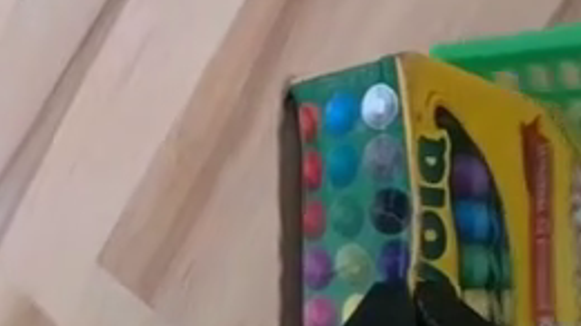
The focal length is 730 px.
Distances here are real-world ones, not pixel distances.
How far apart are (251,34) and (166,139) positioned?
4.8 cm

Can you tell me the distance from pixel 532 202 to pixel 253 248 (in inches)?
4.78

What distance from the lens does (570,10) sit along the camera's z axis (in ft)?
0.673

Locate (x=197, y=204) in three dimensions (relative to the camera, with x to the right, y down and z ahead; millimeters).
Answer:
(-31, 14, 251)

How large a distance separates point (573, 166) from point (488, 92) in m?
0.035

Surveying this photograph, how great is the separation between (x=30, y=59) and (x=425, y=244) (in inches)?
8.92

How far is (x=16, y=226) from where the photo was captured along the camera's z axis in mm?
285

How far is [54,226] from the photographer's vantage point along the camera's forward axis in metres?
0.277

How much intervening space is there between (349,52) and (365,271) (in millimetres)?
132

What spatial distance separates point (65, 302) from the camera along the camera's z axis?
0.270 metres

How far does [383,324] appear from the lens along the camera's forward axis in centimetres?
8.7

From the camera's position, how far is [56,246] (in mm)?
275

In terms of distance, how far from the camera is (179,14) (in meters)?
0.264

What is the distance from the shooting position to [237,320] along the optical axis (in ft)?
0.783

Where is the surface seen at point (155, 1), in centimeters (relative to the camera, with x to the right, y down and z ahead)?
(-4.9, -5.9, 27.0)

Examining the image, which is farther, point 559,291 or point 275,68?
point 275,68

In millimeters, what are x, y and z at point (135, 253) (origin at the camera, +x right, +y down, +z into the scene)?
(-54, 32, 260)

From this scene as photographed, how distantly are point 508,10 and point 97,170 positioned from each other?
15.5 centimetres

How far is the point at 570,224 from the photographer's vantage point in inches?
5.69
